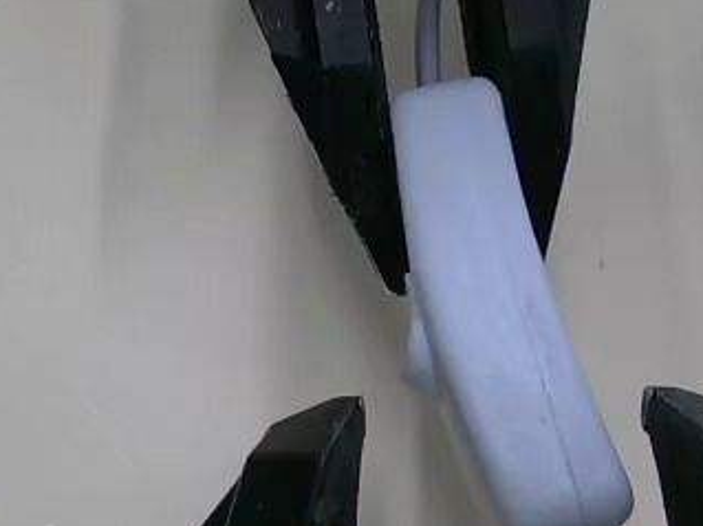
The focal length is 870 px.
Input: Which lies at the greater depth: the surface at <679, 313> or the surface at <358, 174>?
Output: surface at <679, 313>
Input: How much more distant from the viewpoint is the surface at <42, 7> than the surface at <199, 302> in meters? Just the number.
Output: 0.025
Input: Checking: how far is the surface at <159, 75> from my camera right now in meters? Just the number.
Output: 0.186
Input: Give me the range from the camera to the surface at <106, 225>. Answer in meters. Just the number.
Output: 0.170
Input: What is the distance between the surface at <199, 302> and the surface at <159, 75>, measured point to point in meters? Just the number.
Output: 0.051
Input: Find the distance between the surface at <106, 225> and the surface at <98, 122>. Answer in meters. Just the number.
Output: 0.023
